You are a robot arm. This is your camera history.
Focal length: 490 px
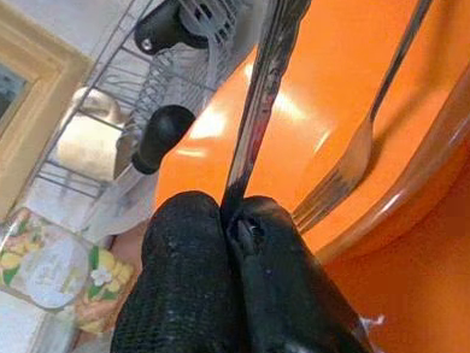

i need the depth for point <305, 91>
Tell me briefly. Somewhere near 27.5 cm.
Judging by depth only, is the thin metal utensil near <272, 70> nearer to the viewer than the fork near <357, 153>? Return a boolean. true
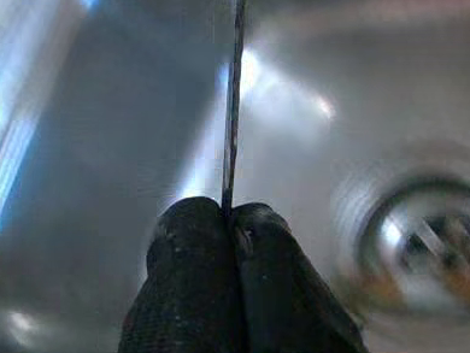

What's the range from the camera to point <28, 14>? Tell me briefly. Maybe 35.5 cm.
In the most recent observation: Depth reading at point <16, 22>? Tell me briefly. The camera is 35.8 cm from point <16, 22>.
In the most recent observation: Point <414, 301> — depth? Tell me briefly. Its depth is about 27.6 cm.
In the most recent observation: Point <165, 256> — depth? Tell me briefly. About 7.4 cm.
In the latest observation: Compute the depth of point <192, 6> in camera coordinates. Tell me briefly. That's 35.8 cm.
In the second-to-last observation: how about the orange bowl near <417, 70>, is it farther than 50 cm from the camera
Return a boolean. false
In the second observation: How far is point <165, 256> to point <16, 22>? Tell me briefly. It comes to 35.1 cm.
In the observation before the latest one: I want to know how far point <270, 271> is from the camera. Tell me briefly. Roughly 7.0 cm.
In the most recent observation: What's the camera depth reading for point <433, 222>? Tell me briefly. I'd say 28.7 cm.
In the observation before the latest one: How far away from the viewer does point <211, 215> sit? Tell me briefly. Depth: 8.3 cm.
